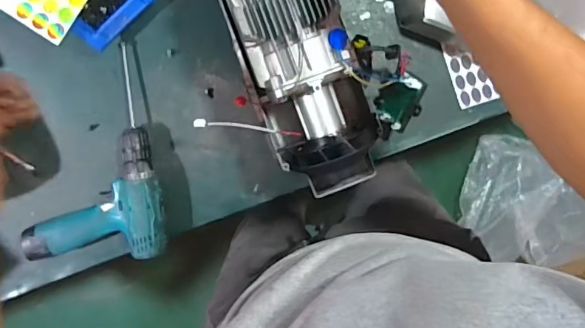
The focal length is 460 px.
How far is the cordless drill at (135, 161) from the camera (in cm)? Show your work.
Edge pixels: (125, 43), (128, 247)
Physical size: about 29.5 cm
Size in pixels = sqrt((128 - 125)^2 + (247 - 43)^2) = 204 px
Depth = focal length * physical size / size in pixels = 460 * 29.5 / 204 = 66.5 cm
